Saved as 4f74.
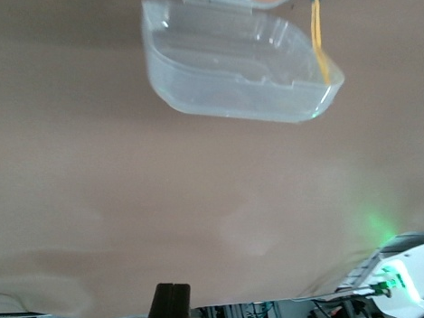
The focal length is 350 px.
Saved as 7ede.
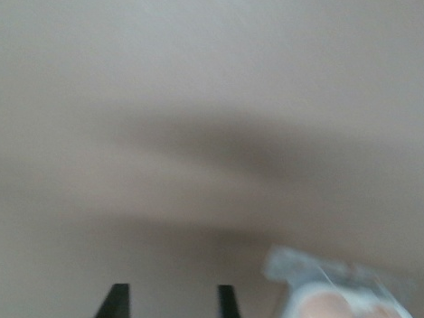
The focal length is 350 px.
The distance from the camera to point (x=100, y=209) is 29.8 cm.
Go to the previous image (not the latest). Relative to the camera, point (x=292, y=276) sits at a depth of 69.8 cm.
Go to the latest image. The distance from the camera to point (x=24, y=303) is 32.2 cm.
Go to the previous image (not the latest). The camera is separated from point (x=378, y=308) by 76.4 cm.
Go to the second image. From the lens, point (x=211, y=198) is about 29.4 cm away.
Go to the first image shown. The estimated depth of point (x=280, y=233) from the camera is 55.7 cm.
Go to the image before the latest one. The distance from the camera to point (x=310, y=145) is 41.4 cm.
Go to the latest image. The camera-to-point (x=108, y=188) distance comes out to 29.2 cm.
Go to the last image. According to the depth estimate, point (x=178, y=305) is 32.0 cm from the camera.
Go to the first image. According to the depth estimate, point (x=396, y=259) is 67.9 cm from the camera.
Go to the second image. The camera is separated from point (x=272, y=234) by 30.1 cm.
